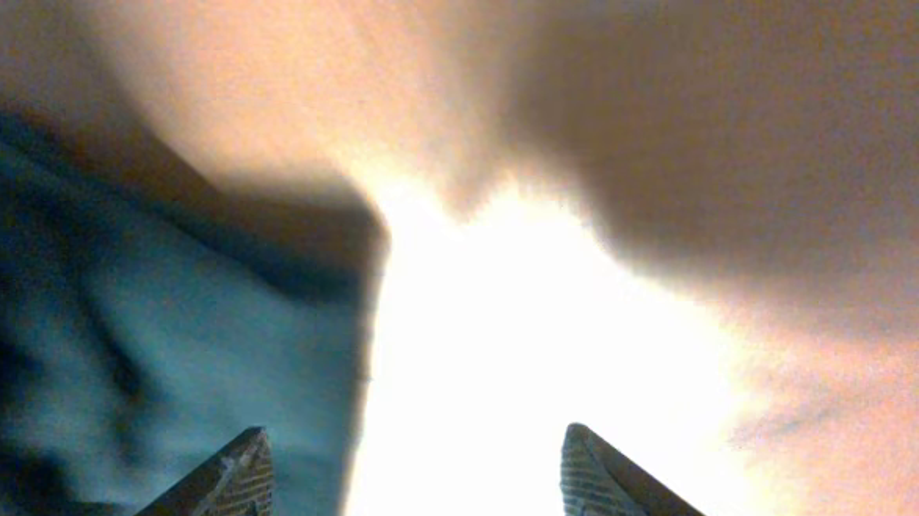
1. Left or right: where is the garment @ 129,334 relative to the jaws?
left
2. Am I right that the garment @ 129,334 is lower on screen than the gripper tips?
no
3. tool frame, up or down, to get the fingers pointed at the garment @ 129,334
down
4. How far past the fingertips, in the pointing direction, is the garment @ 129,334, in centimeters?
9.4
